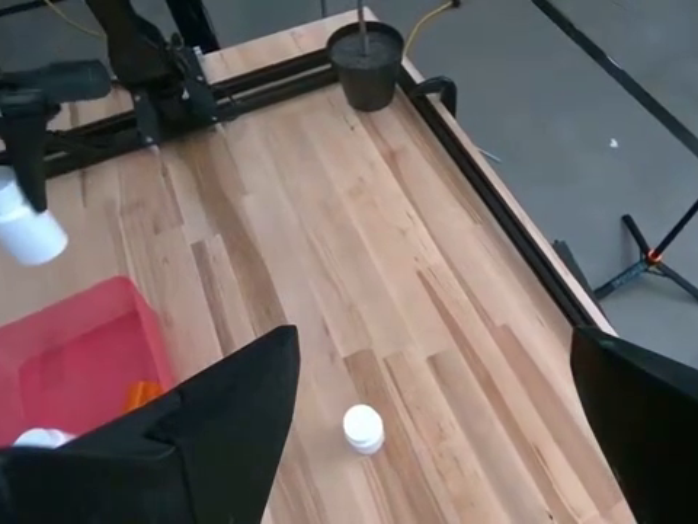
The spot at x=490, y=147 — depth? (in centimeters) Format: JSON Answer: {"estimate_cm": 184.5}
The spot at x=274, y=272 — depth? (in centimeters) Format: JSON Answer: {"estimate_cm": 65.6}
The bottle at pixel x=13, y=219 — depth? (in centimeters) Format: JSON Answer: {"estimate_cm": 36.7}
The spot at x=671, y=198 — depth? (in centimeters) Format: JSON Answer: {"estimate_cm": 162.6}
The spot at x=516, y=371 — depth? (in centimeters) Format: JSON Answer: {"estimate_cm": 54.6}
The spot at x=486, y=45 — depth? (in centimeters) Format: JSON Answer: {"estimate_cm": 215.9}
